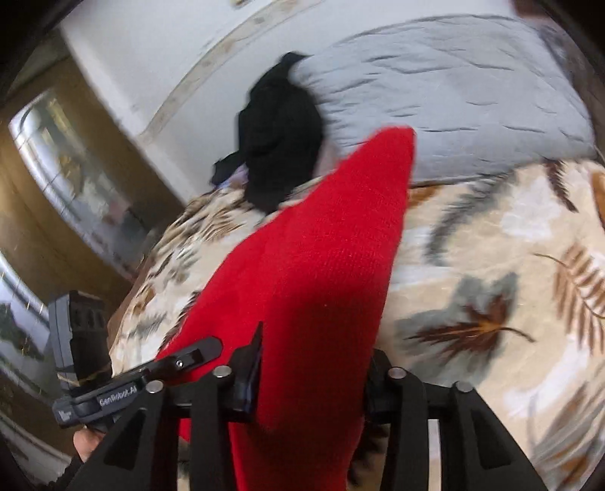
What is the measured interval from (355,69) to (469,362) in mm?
471

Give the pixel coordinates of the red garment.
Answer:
(317, 272)

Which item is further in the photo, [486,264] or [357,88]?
[357,88]

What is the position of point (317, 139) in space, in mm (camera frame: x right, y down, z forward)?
(25, -293, 483)

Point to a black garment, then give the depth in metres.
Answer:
[280,139], 0.495 metres

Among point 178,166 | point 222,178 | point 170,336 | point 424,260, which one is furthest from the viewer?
point 178,166

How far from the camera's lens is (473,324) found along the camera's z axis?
7.26 inches

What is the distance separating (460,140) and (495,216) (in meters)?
0.123

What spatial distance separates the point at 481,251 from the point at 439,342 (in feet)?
0.407

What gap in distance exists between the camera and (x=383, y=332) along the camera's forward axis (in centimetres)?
23.2

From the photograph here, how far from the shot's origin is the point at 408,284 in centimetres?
25.4

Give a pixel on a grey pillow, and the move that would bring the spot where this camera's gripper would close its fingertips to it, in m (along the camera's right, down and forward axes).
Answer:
[453,94], offset (0.229, -0.304, 0.104)

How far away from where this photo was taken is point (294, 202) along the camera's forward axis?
499 mm

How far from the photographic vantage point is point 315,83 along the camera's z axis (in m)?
0.353

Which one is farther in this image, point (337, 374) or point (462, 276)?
point (462, 276)

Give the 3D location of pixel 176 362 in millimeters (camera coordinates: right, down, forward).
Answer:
(-88, 65, 129)

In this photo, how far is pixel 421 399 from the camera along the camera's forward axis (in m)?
0.057

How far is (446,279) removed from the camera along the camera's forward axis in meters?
0.231

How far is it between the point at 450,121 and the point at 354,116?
16.0cm

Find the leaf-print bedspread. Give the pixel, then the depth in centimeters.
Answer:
(491, 283), 19.3 centimeters

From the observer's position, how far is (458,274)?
225 millimetres
